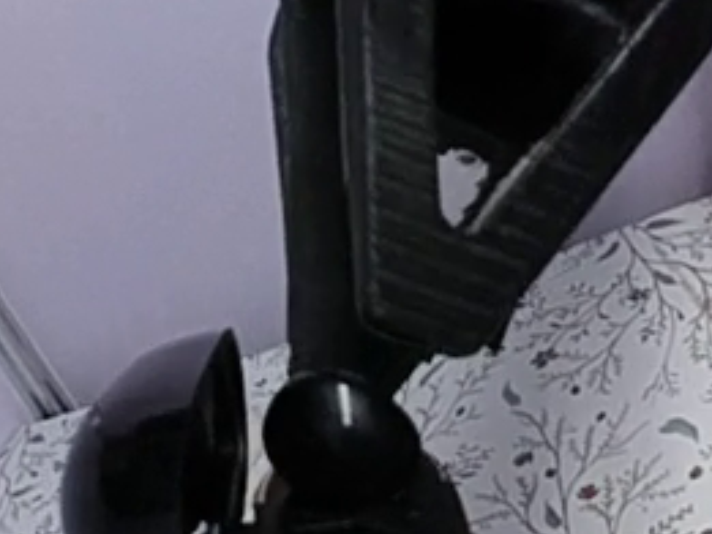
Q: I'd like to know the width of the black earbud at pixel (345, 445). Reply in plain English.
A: The black earbud at pixel (345, 445) measures 17 mm across.
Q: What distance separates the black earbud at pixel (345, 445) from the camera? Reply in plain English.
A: Seen from the camera, the black earbud at pixel (345, 445) lies at a depth of 97 mm.
